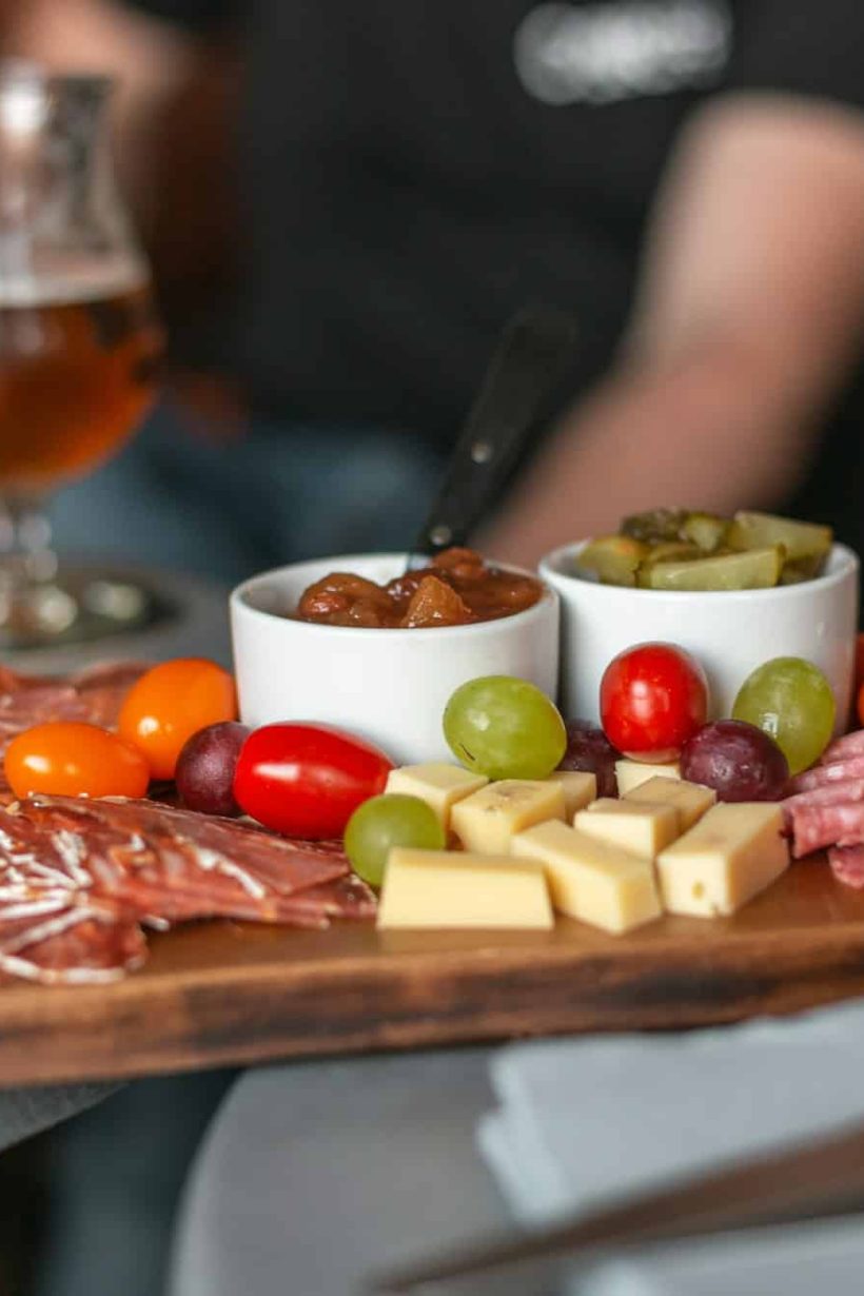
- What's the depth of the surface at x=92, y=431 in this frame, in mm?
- 893 mm or so.
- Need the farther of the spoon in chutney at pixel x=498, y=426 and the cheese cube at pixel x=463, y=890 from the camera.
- The spoon in chutney lies farther out.
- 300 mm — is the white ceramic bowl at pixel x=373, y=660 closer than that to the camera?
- nope
